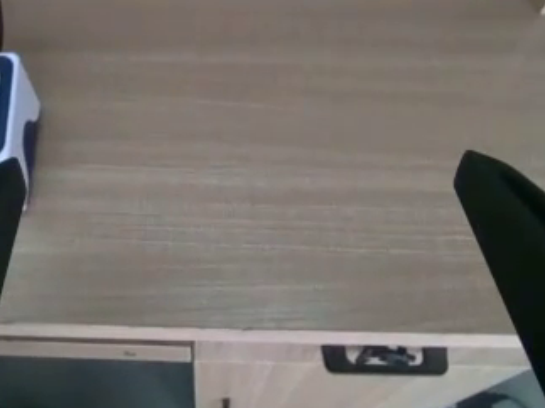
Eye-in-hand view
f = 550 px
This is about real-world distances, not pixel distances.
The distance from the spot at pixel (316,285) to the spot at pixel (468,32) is 32 centimeters.
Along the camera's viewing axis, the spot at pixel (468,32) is 57 centimeters out.
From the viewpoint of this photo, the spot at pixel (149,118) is 47 centimeters away.
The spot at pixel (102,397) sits 102 centimeters from the camera.
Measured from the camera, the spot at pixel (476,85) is 54 centimeters away.
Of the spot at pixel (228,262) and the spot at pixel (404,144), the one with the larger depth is the spot at pixel (404,144).
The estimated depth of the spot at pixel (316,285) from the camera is 41 centimeters.
